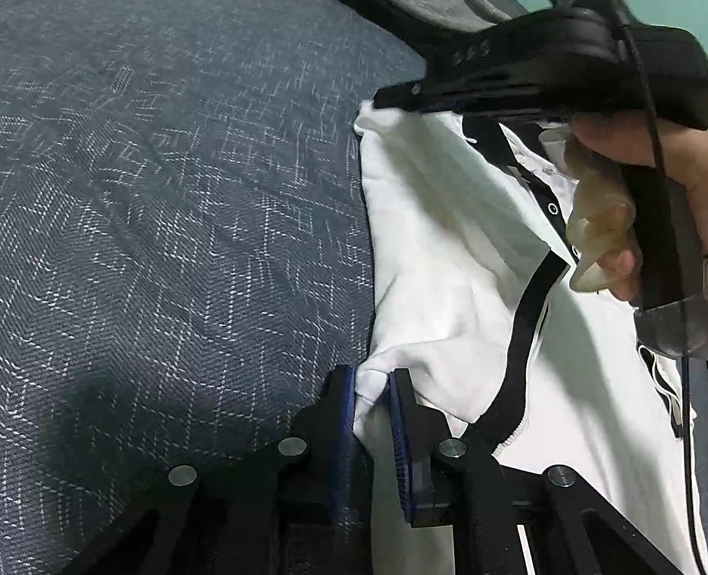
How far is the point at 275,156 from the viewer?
15.9 cm

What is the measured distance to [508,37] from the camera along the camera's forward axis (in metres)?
0.10

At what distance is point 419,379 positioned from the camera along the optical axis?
0.416ft

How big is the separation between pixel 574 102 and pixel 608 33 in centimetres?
3.6

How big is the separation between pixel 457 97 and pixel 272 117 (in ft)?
0.32

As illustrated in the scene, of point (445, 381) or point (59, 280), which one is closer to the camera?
point (59, 280)

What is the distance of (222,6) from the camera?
9.06 inches

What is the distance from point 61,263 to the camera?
0.288 ft

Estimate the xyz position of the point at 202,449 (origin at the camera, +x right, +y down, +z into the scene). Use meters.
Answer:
(-0.042, 0.045, 0.087)

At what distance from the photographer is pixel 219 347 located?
10.4 centimetres

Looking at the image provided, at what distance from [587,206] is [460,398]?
0.09m

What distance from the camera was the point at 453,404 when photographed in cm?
12.7

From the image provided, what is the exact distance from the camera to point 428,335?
13.9 cm

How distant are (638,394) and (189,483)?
0.32 meters

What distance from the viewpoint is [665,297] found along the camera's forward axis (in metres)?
0.11

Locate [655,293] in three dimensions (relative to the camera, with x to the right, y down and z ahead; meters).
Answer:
(0.122, 0.003, 0.110)

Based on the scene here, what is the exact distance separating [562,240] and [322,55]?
9.91 inches

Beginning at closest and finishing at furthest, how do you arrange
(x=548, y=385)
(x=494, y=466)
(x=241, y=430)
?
(x=494, y=466) < (x=241, y=430) < (x=548, y=385)

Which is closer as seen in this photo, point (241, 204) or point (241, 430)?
point (241, 430)

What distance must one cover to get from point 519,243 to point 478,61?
11.9 centimetres

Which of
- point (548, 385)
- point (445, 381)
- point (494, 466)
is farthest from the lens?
point (548, 385)

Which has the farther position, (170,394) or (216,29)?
(216,29)

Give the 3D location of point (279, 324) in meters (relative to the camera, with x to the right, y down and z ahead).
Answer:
(-0.025, 0.012, 0.118)
